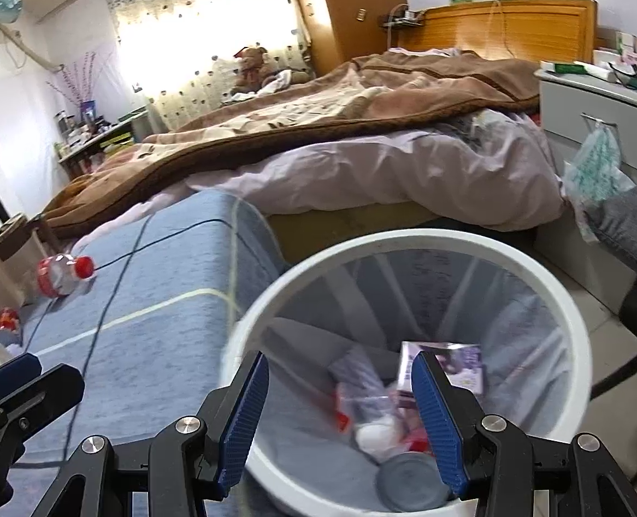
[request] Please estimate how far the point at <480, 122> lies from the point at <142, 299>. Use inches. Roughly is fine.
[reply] The direct distance between the point at <480, 122> and the point at <142, 299> works out to 30 in.
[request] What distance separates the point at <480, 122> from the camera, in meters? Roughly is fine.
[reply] The estimated depth of the point at <480, 122> from the camera is 0.69 m.
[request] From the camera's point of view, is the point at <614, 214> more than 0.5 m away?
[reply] Nope
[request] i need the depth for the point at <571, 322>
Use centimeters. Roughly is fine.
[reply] The point at <571, 322> appears at a camera distance of 16 cm.
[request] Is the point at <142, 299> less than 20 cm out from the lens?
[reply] Nope
